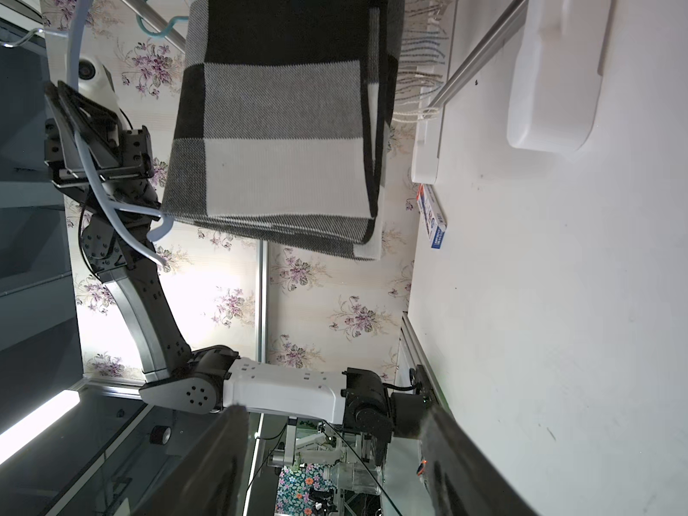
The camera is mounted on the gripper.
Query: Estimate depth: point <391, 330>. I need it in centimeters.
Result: about 79.6 centimeters
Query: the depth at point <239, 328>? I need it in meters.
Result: about 0.801 meters
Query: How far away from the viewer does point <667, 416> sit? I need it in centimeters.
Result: about 14.9 centimeters
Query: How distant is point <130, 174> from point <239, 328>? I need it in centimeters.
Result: about 55.1 centimeters
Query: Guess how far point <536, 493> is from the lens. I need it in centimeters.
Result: about 23.4 centimeters
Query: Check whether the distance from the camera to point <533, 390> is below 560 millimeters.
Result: yes
